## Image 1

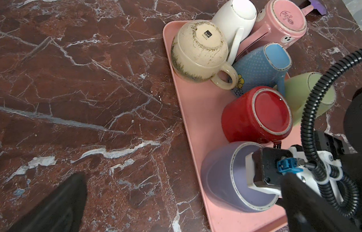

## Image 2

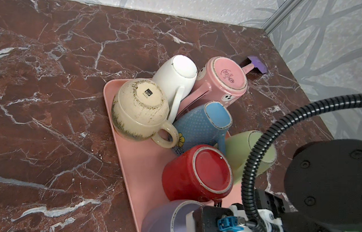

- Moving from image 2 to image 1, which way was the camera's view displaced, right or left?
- Left
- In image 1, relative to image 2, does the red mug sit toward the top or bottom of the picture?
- Top
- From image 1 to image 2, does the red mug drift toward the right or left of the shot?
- Left
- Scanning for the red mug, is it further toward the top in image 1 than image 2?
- Yes
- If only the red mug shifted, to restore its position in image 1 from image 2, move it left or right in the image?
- Right
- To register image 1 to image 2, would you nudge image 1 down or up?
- Down
